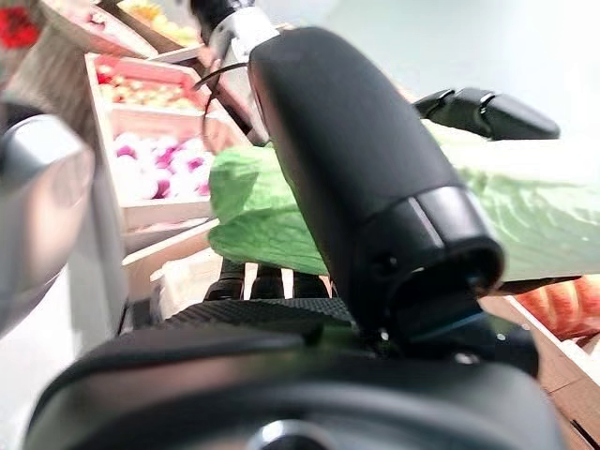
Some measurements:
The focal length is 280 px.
- what depth is the spot at (187,87) at
[1] 64 in [2] 158 in [3] 41 in [4] 101 in
- [3] 41 in
